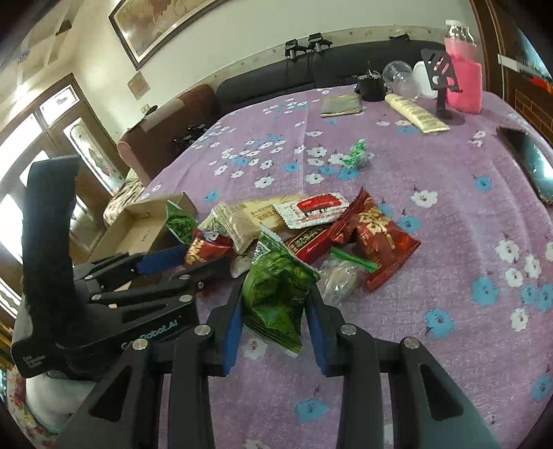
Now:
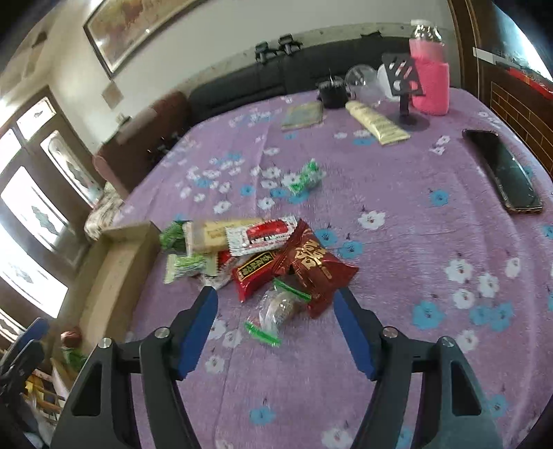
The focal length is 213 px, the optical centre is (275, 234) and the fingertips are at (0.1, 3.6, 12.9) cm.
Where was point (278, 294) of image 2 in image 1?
[339, 263]
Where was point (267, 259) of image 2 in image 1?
[321, 229]
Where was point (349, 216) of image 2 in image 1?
[402, 194]
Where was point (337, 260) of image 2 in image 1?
[401, 230]
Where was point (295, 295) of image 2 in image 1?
[358, 264]
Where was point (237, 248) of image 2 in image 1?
[293, 221]
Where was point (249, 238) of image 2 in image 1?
[303, 211]
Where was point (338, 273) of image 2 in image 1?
[402, 244]
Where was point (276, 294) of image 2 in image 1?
[337, 263]
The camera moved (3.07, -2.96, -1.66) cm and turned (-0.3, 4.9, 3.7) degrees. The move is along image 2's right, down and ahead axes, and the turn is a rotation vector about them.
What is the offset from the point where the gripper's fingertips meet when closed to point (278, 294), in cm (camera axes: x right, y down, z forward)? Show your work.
Same point in image 1: (339, 263)
Lens distortion: small
Corrected for the turn = (339, 263) rotated by (0.3, -4.9, -3.7) degrees = (321, 258)
Shift in x = 321 - 278 = 43 px
Pixels from centre = 321 - 275 = 46 px
Depth = (focal length * move right - pixels from centre * move ahead) / shift = (213 * 3.07 - 46 * (-1.66)) / 43 = (653.91 - (-76.36)) / 43 = 730.27 / 43 = 17.0 cm
Right of the camera = (x - centre x) * depth / focal length = (278 - 275) * 17.0 / 213 = 0.2 cm
Down from the camera = (y - centre y) * depth / focal length = (294 - 234) * 17.0 / 213 = 4.8 cm
From the fingertips = (right, down, depth) - fingertips = (0.2, 4.8, 17.0) - (0.1, 3.6, 12.9) = (0.1, 1.2, 4.1) cm
Would the fingertips close on that exact spot? no
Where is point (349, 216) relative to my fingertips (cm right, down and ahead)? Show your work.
Same point in image 1: (402, 194)
Lens distortion: too large to triangulate
Estimated depth ~ 20.3 cm
Right of the camera ~ 7.4 cm
Down from the camera ~ -1.8 cm
From the fingertips = (right, down, depth) - fingertips = (7.4, -1.8, 20.3) - (0.1, 3.6, 12.9) = (7.3, -5.4, 7.4) cm
Would the fingertips close on that exact spot? no
